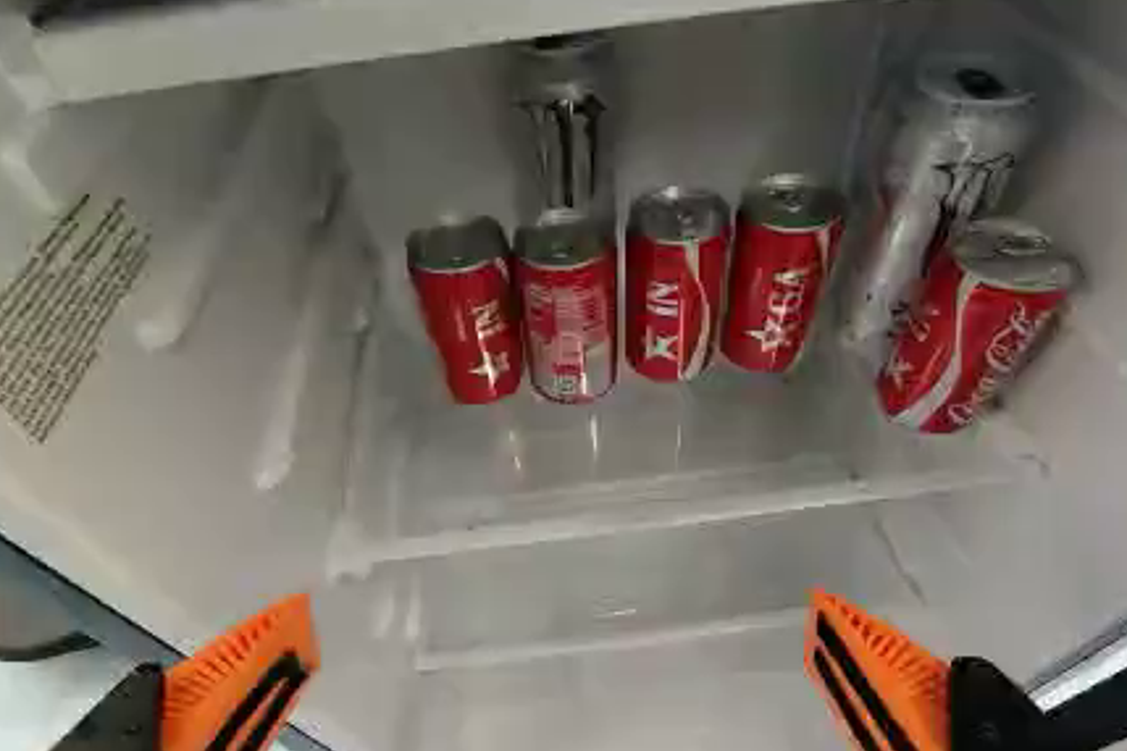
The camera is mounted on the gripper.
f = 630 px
Width across the red soda cans located at (676, 282), please. No need to be exact. -> 6cm
What's the span of the red soda cans located at (676, 282) along its longest direction? No need to be exact. -> 11cm
